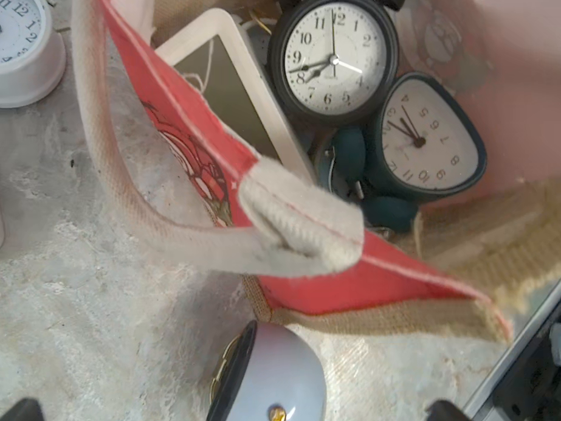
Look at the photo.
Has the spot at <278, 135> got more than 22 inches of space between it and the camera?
No.
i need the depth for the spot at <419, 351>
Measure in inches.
14.8
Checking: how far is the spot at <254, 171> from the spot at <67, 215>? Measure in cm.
24.6
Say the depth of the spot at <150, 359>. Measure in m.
0.306
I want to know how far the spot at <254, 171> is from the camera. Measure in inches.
4.5
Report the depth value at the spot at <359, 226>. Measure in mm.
118
